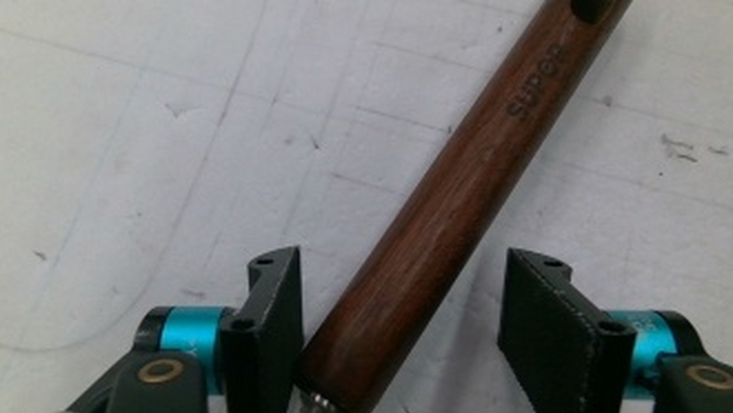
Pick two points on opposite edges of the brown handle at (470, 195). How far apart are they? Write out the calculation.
Physical size ≈ 1.7 cm
Endpoints: (428, 169), (496, 212)
Size in pixels = √((496 - 428)² + (212 - 169)²) = 80 px
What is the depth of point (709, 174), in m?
0.119
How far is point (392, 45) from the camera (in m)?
0.129
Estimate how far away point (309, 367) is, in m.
0.082
